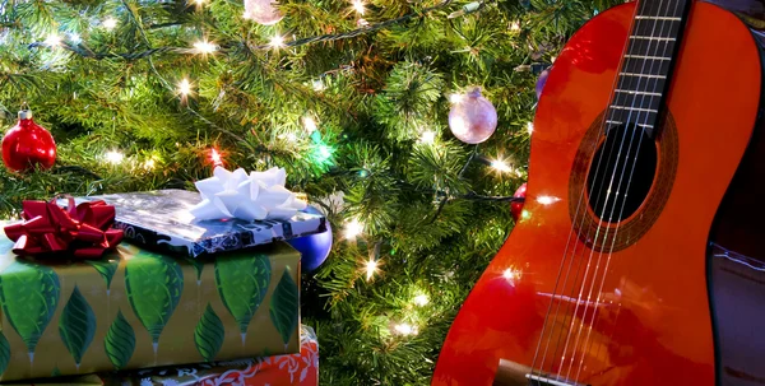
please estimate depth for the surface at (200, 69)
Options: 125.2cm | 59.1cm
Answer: 125.2cm
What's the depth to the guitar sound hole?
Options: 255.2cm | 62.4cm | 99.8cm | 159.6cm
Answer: 99.8cm
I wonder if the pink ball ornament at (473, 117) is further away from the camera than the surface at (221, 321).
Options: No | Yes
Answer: Yes
